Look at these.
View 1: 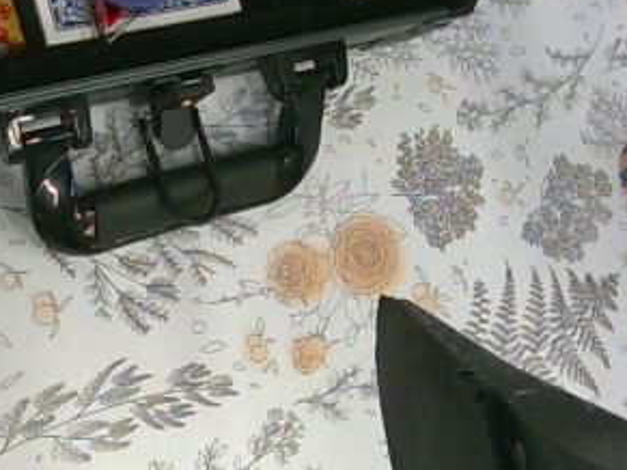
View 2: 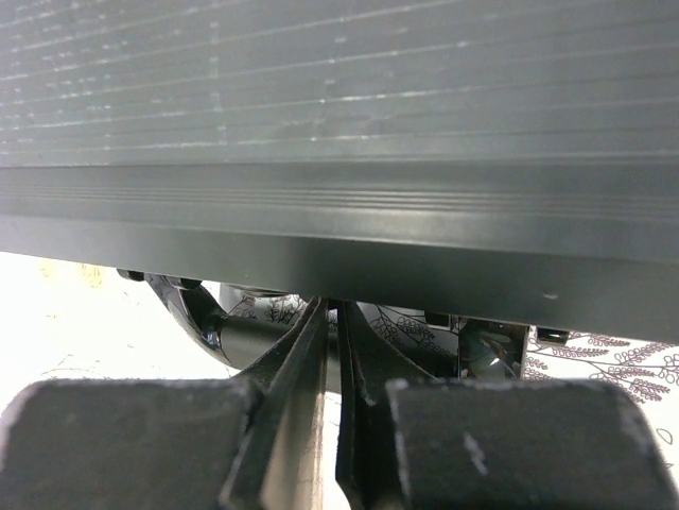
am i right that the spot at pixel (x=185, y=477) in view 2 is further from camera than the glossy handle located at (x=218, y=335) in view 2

No.

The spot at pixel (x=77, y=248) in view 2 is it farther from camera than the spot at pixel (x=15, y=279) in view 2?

No.

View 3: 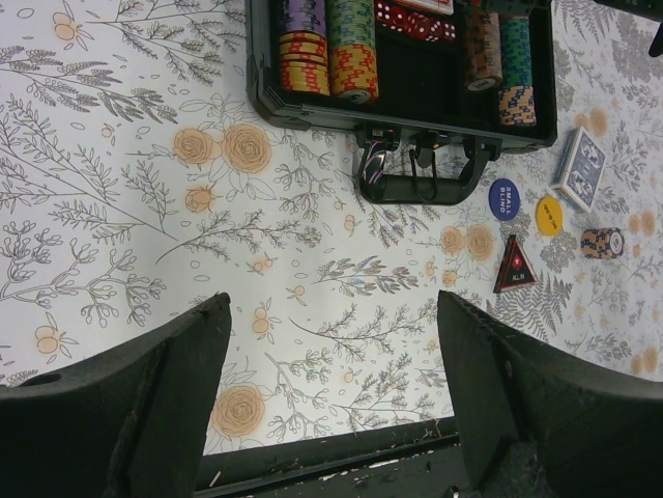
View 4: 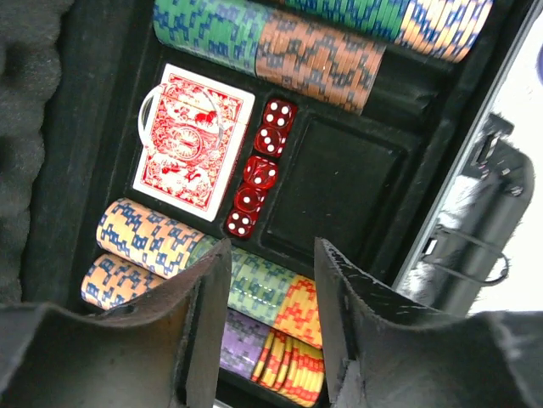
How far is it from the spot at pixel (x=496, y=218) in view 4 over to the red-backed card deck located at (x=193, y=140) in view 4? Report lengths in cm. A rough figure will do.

20

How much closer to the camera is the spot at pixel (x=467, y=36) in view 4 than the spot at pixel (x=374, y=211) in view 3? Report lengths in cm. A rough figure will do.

20

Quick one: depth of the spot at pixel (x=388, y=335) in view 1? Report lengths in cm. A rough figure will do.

15

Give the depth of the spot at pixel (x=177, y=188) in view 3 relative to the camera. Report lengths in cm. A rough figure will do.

29

